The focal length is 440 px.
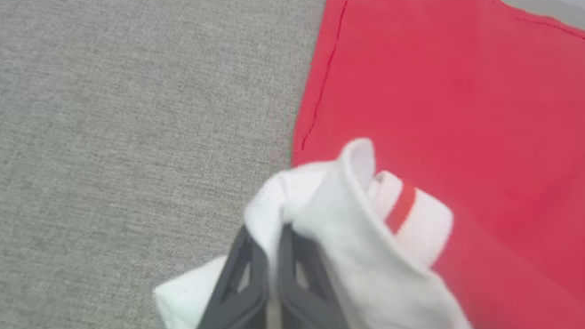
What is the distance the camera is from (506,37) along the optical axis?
29.0cm

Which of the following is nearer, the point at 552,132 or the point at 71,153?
the point at 71,153

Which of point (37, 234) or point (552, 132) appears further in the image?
point (552, 132)

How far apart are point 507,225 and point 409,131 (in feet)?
0.207

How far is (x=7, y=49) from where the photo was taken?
0.646 ft

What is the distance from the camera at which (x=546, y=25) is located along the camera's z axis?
1.031 ft

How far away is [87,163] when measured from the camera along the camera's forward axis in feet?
0.544

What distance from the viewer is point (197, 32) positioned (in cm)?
22.9

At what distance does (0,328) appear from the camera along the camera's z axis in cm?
12.6

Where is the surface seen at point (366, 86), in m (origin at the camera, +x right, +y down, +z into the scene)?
(0.038, -0.041, 0.232)

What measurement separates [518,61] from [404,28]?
75 millimetres

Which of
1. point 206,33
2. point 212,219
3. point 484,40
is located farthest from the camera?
point 484,40

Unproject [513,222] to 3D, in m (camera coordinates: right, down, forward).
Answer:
(0.098, 0.026, 0.191)

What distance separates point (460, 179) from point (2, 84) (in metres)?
0.204

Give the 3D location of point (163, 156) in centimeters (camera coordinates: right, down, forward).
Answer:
(-5.2, -0.3, 17.4)

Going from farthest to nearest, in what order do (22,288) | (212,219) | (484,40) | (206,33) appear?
(484,40)
(206,33)
(212,219)
(22,288)

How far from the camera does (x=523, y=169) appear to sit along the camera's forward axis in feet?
0.703

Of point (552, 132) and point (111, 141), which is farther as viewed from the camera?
point (552, 132)

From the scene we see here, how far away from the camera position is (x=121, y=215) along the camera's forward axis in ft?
0.509

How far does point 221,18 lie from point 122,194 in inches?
4.85

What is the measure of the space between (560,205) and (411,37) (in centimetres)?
12.8

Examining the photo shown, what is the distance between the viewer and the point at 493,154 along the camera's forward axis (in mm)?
217

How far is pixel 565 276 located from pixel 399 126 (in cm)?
9.9
